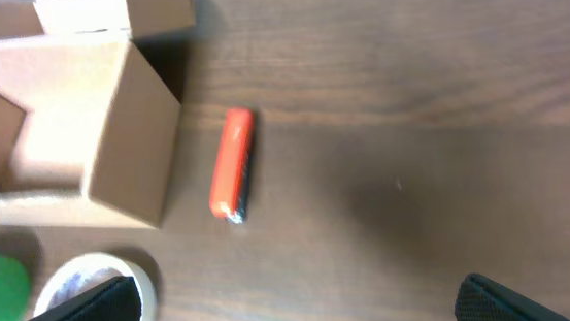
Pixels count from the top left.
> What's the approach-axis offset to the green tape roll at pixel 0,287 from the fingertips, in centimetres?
14.1
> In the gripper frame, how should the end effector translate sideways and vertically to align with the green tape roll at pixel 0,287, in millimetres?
249 to the left / 128 down
